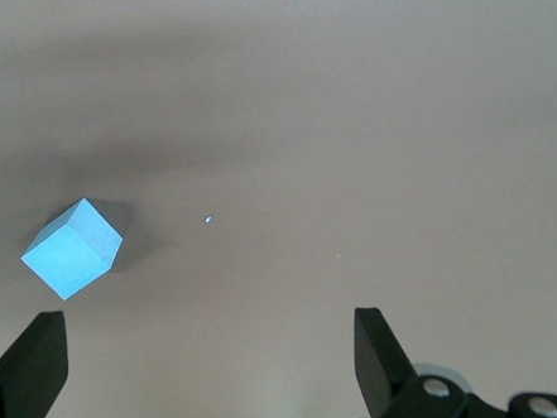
Compared with the fingertips, the blue block located at (76, 248) sits off to the side by 14 centimetres left.
In the gripper's forward direction, the gap from the tips to the blue block located at (76, 248) measures 29 centimetres.
